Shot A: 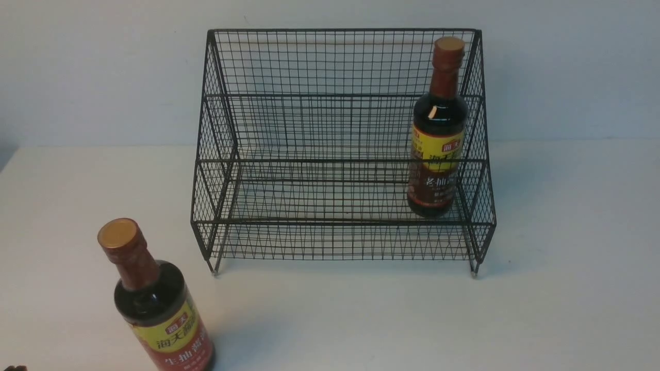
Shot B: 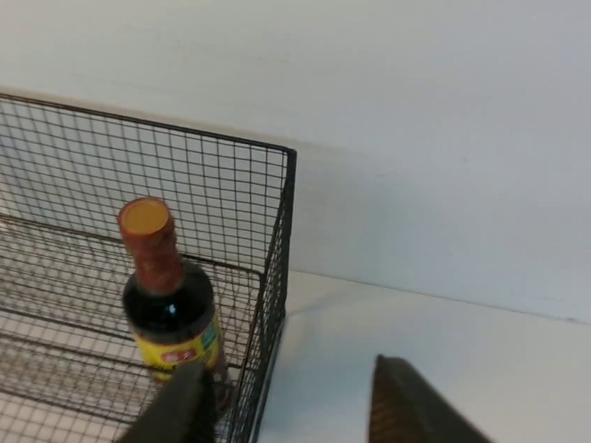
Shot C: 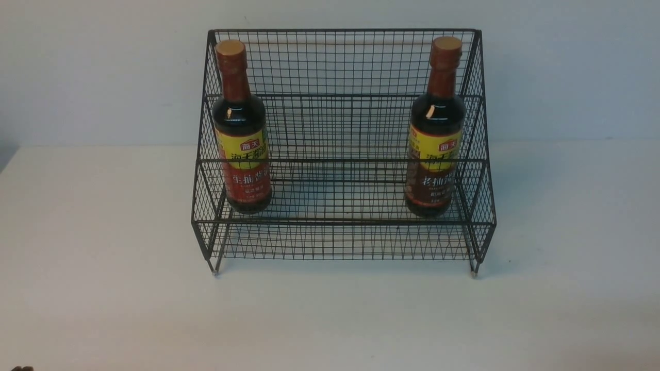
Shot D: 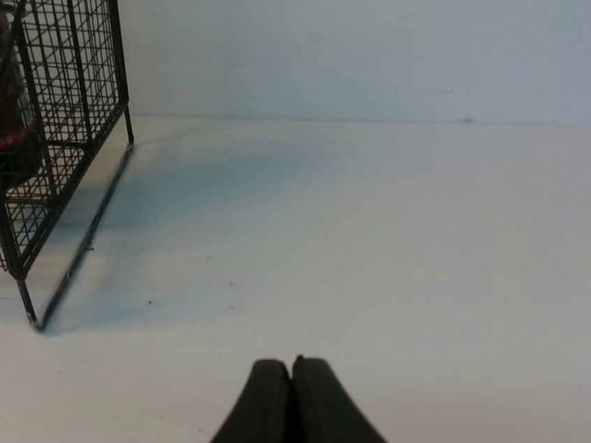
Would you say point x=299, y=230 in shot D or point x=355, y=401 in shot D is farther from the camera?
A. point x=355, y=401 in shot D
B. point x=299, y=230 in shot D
B

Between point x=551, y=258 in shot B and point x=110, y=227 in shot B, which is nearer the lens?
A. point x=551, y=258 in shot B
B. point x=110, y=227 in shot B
A

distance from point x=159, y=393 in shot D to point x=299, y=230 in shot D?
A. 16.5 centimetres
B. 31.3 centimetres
A

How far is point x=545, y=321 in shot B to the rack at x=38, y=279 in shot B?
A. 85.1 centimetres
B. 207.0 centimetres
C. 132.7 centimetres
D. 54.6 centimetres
D

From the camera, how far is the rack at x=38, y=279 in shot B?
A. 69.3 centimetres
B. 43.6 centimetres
A

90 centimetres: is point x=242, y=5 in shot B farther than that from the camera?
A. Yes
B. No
B

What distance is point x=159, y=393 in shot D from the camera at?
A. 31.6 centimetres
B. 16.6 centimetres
A

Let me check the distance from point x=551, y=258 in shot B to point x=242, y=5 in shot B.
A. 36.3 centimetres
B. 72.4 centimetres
A

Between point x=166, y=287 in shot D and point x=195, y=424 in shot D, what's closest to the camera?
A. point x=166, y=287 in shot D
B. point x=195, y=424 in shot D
B

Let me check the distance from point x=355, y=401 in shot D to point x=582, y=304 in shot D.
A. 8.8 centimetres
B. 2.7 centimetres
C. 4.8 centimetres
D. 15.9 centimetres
D

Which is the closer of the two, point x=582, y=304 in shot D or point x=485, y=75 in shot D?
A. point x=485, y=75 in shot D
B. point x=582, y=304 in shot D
B

